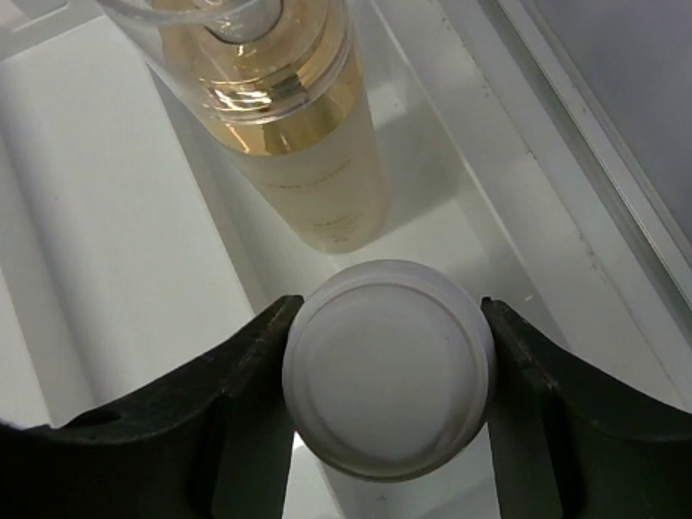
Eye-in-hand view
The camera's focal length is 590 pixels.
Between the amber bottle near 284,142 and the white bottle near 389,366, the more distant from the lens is the amber bottle.
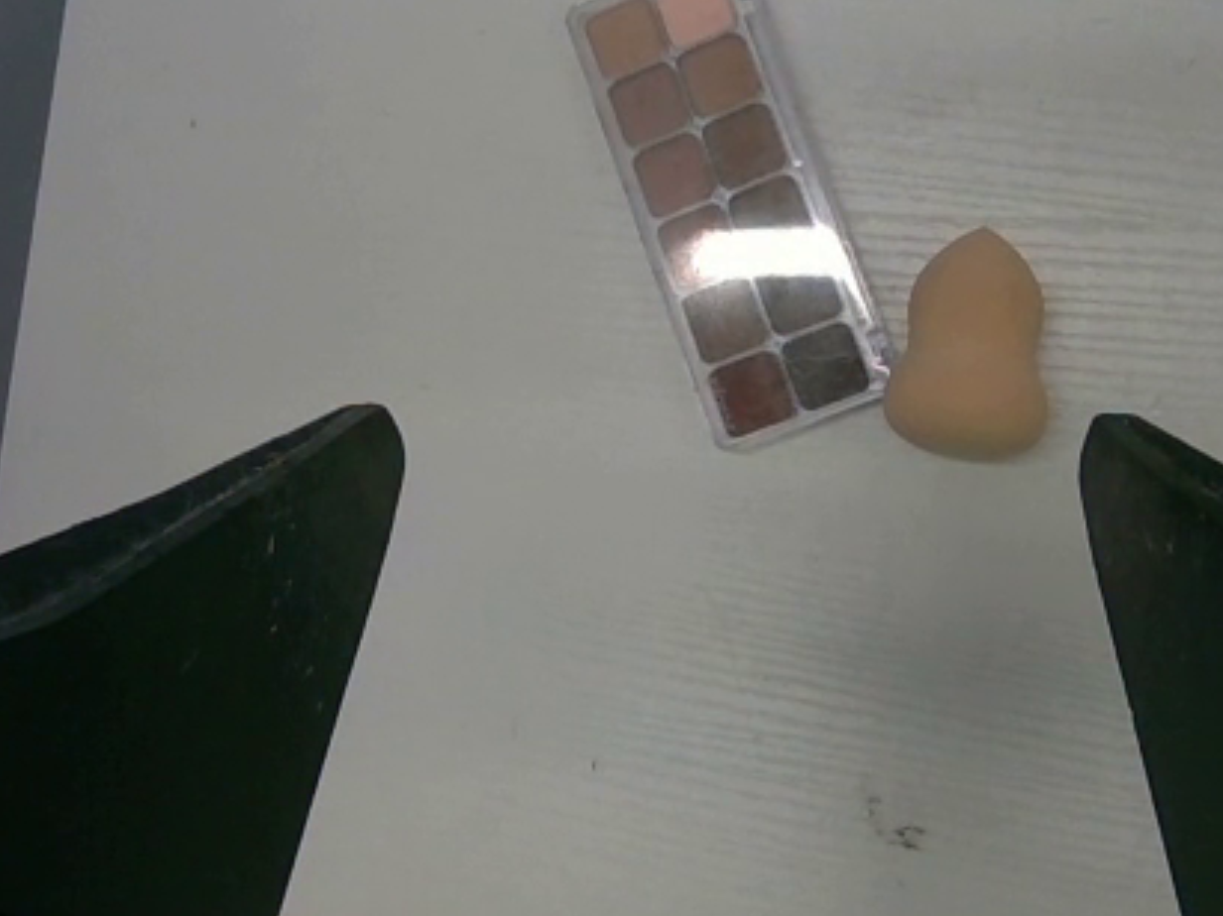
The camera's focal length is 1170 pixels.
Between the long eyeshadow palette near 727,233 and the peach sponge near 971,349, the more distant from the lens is the long eyeshadow palette.
